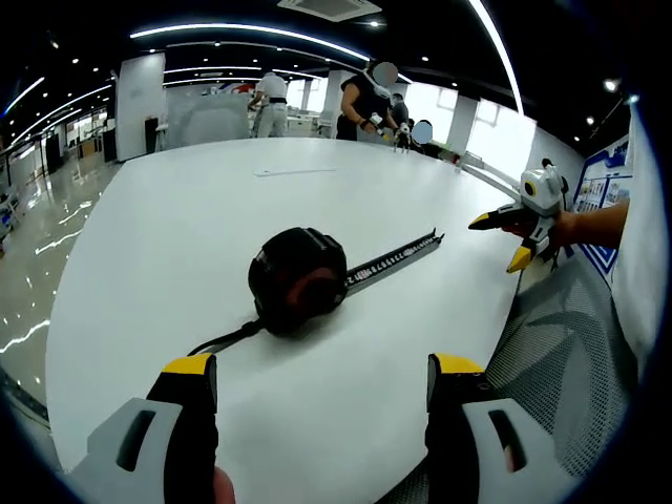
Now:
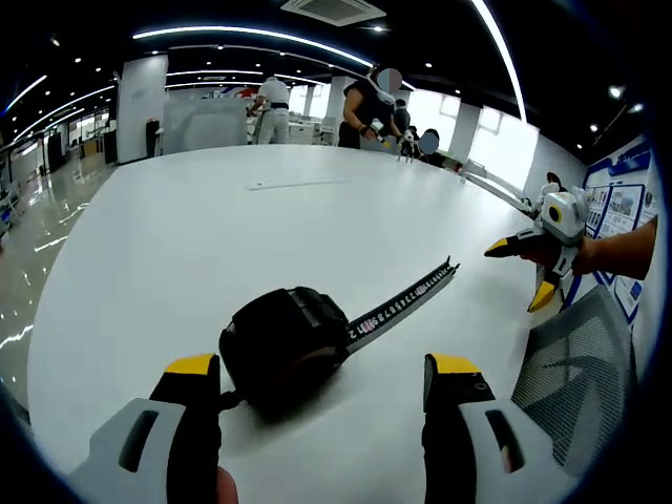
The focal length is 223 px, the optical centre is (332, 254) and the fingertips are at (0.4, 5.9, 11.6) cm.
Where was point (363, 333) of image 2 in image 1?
[359, 279]
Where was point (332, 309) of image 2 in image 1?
[333, 243]
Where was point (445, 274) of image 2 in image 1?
[431, 242]
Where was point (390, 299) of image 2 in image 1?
[381, 256]
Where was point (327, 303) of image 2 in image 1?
[329, 239]
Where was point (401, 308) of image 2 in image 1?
[391, 264]
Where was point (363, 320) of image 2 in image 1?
[359, 270]
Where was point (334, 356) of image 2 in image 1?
[336, 283]
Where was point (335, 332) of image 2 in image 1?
[337, 260]
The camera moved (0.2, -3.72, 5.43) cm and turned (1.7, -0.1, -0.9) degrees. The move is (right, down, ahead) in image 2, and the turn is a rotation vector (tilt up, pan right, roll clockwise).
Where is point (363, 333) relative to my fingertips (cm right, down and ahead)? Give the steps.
Match in image 1: (359, 279)
Lens distortion: too large to triangulate
Estimated depth ≈ 20.1 cm
Right of the camera ≈ 3.0 cm
Down from the camera ≈ 7.4 cm
From the fingertips = (right, down, depth) - fingertips = (3.0, 7.4, 20.1) - (0.4, 5.9, 11.6) = (2.6, 1.5, 8.5) cm
Would the fingertips close on that exact spot? no
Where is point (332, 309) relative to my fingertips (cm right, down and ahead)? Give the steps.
Match in image 1: (333, 243)
Lens distortion: small
With the camera's turn undone = (333, 243) rotated by (-1.7, 0.1, 0.9) degrees = (334, 250)
Parallax in y = 250 - 309 = -59 px
Pixels from centre = 250 - 254 = -4 px
Depth = (focal length · move down - pixels from centre · move ahead) / parallax = (223 · (-3.72) - (-4) · 5.43) / (-59) = (-829.56 - (-21.72)) / (-59) = -807.84 / (-59) = 13.7 cm
Right of the camera = (x - centre x) · depth / focal length = (332 - 332) · 13.7 / 223 = 0.0 cm
Down from the camera = (y - centre y) · depth / focal length = (309 - 254) · 13.7 / 223 = 3.4 cm
From the fingertips = (right, down, depth) - fingertips = (0.0, 3.4, 13.7) - (0.4, 5.9, 11.6) = (-0.4, -2.5, 2.1) cm
Would the fingertips close on that exact spot? no
